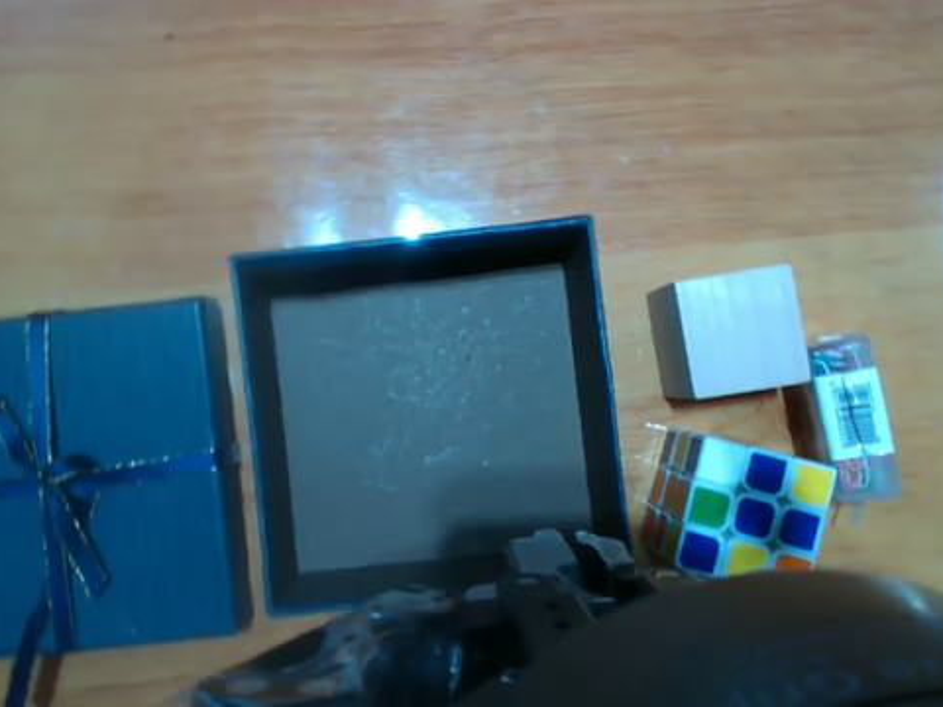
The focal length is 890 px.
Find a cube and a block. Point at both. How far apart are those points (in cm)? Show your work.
Cube: pixel (741, 497), depth ≈ 36.2 cm
Block: pixel (727, 330), depth ≈ 37.0 cm
Gap across the image ≈ 6.8 cm
Depth gap = 37.0 − 36.2 = 0.8 cm
Straight-line distance = √(gap across the image² + depth gap²) = √(6.8² + 0.8²) = 6.8 cm
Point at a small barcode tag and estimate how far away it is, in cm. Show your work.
Pixel: (851, 391)
Opposite edges: (845, 373), (863, 455)
Span in the image = √((863 − 845)² + (455 − 373)²) = 84 px
Physical span ≈ 3.4 cm
Depth = focal length × physical span / span in the image = 890 × 3.4 / 84 = 36.0 cm
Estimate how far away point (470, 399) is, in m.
0.421
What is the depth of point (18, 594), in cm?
39.2
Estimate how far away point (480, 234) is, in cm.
35.4
